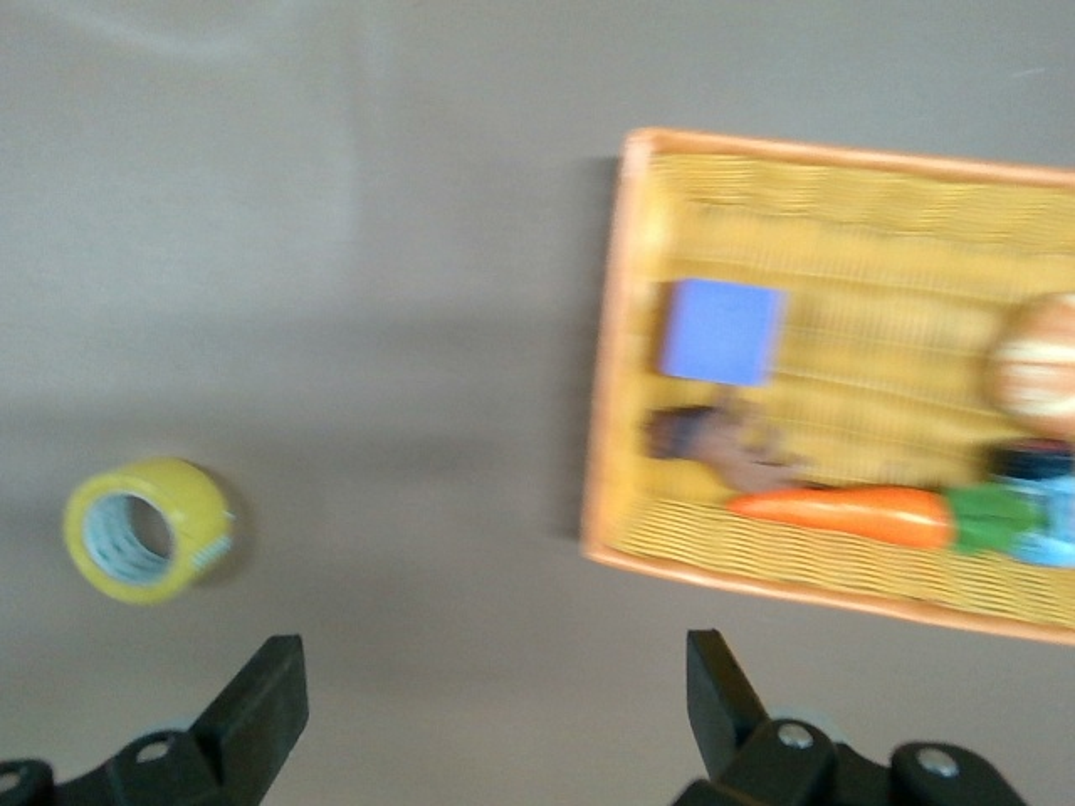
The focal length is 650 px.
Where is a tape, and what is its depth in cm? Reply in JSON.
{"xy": [140, 571], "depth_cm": 52.8}
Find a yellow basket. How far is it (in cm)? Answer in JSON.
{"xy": [904, 259], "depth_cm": 44.0}
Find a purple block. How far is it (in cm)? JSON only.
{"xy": [723, 323], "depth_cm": 40.2}
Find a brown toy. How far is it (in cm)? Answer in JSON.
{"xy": [711, 435], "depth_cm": 44.8}
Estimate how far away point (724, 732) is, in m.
0.118
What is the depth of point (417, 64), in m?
0.460
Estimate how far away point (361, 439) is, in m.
0.515
